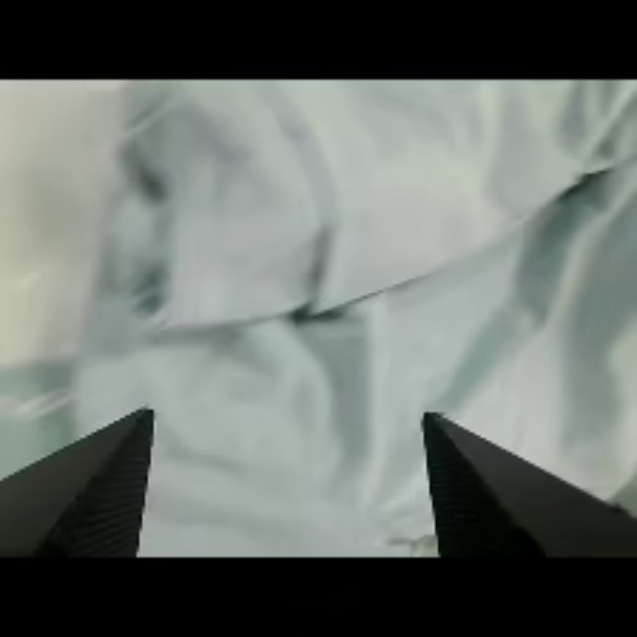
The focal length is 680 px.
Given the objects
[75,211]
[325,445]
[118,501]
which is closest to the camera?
[118,501]

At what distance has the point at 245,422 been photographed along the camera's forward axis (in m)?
0.327

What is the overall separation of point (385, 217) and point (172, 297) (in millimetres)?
120

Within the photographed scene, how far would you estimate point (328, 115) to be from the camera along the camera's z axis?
0.314 metres

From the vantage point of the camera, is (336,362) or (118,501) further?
(336,362)

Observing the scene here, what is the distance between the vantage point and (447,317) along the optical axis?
389mm

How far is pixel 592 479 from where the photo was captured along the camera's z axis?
52.7cm

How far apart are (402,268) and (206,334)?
117mm

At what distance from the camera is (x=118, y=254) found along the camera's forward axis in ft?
0.892

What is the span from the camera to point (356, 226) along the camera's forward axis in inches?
13.24

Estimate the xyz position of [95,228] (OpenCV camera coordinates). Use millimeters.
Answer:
(-78, -39, 264)

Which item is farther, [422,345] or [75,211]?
[422,345]

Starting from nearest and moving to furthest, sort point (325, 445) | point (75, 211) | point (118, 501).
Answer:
1. point (118, 501)
2. point (75, 211)
3. point (325, 445)

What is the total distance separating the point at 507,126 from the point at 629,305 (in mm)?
191

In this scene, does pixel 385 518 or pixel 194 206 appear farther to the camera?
pixel 385 518

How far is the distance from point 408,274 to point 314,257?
6.3cm

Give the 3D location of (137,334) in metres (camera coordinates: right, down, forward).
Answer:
(-0.066, 0.002, 0.284)

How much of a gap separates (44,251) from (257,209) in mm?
94

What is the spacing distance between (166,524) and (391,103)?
0.747ft

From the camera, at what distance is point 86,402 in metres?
0.279

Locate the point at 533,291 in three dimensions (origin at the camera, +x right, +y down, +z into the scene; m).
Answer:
(0.148, -0.024, 0.428)

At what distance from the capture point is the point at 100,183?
0.262 metres

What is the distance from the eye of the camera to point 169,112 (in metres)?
0.271
